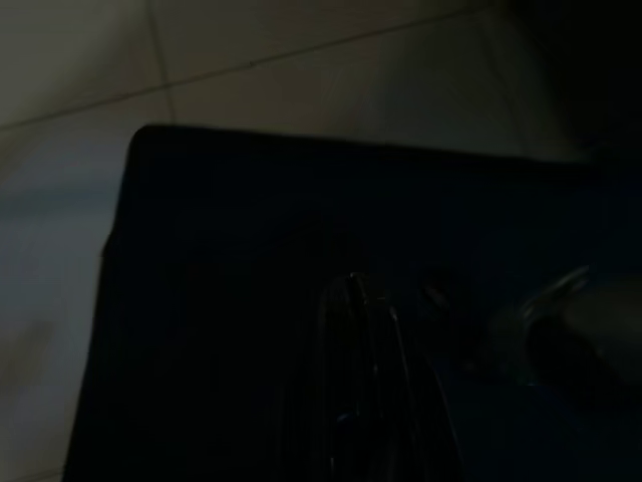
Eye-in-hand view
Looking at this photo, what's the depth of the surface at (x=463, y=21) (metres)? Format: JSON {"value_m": 0.850}
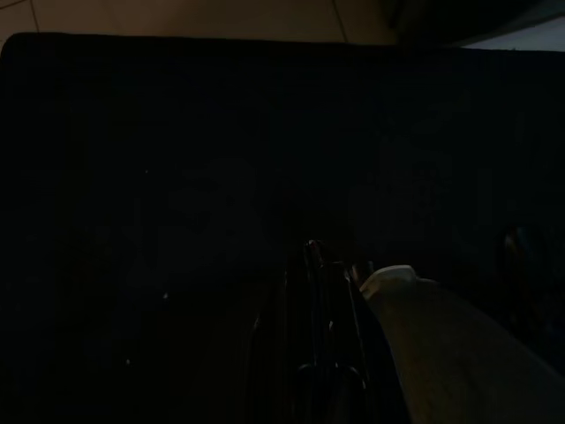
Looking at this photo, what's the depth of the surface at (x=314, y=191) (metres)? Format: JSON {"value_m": 0.707}
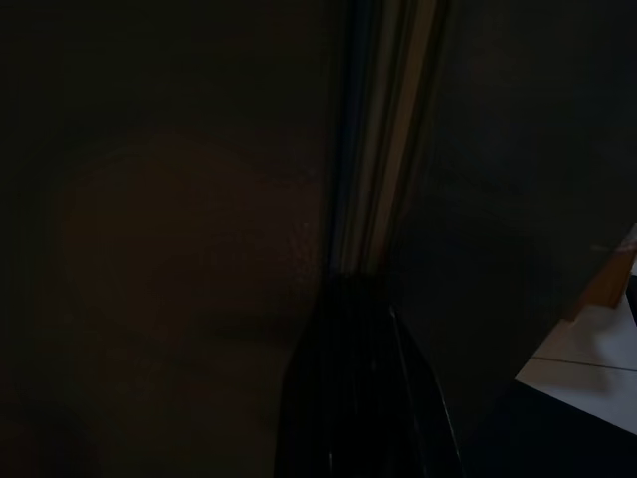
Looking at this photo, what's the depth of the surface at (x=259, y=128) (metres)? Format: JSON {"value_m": 0.076}
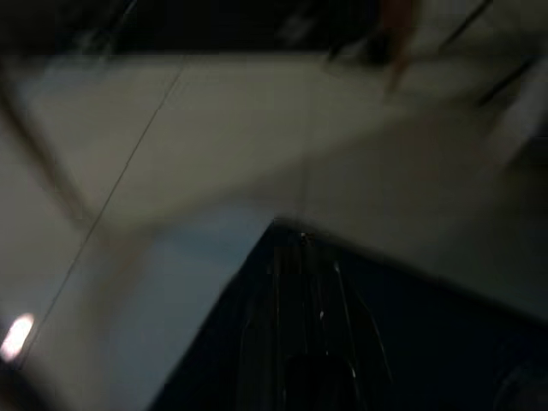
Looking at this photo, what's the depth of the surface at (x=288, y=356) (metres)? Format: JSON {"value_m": 0.067}
